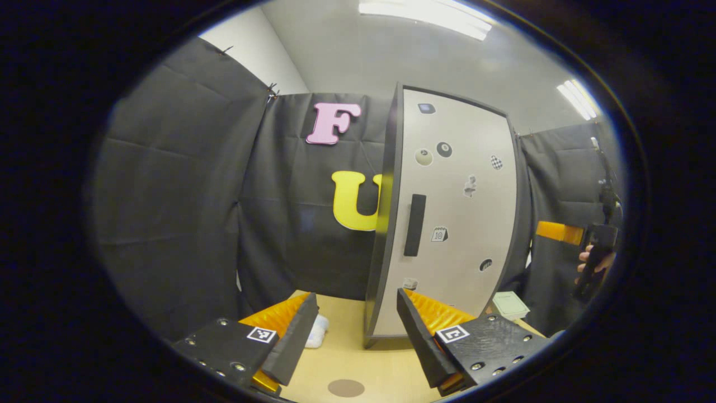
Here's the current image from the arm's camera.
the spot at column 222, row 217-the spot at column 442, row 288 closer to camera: The spot at column 442, row 288
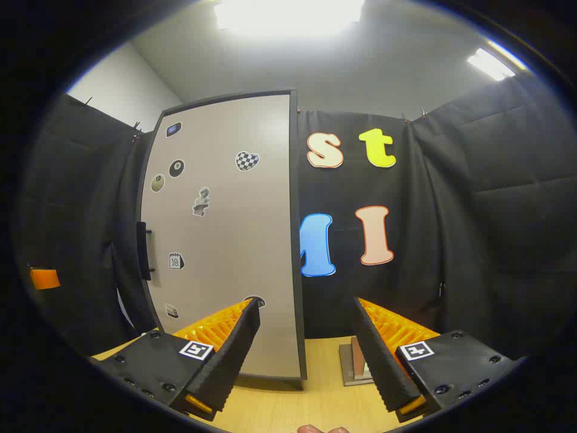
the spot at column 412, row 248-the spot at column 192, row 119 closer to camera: The spot at column 192, row 119
